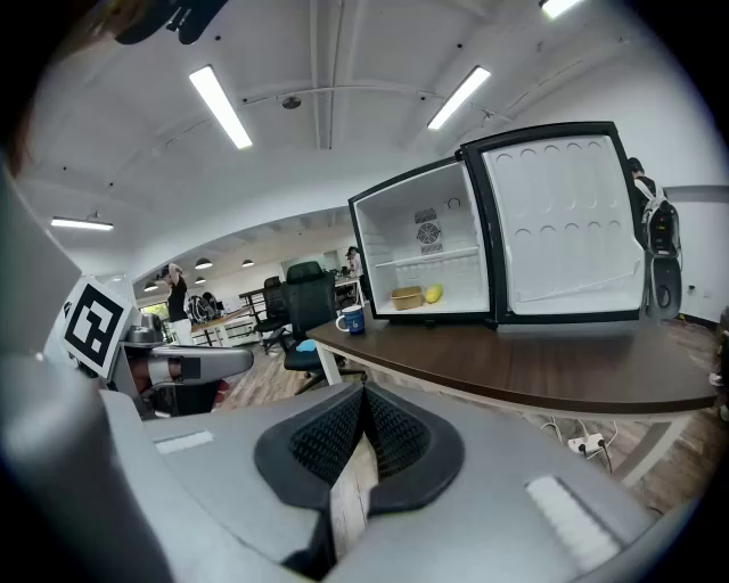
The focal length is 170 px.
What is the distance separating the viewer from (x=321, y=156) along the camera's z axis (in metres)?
2.612

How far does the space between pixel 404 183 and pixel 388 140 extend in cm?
340.8

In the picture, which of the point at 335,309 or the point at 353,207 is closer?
the point at 353,207

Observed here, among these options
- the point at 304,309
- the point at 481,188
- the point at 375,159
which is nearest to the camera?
the point at 481,188

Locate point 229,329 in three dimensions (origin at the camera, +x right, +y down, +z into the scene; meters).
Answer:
(-2.931, 0.819, 3.133)

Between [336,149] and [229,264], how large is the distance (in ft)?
11.632

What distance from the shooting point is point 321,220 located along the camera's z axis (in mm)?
4215

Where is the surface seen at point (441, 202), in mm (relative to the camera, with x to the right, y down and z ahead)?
(302, -355, 603)

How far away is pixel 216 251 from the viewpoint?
3301mm

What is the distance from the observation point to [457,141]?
254.9cm

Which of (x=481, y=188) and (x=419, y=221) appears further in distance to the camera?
(x=419, y=221)

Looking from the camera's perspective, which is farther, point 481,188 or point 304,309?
point 304,309

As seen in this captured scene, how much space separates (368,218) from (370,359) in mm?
508

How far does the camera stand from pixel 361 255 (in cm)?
62.3

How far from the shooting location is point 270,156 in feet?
7.584

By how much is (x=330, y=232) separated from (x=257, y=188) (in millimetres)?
2149

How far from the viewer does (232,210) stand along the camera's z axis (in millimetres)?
2360

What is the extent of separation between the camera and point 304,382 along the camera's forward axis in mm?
1661

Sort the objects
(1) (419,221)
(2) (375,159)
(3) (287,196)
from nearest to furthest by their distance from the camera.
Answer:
(1) (419,221) < (3) (287,196) < (2) (375,159)

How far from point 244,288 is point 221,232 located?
168.4cm

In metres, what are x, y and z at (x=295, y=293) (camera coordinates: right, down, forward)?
(-0.639, 0.012, 1.526)

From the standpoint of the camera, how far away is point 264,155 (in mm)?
2268

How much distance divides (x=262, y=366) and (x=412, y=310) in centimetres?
253.1
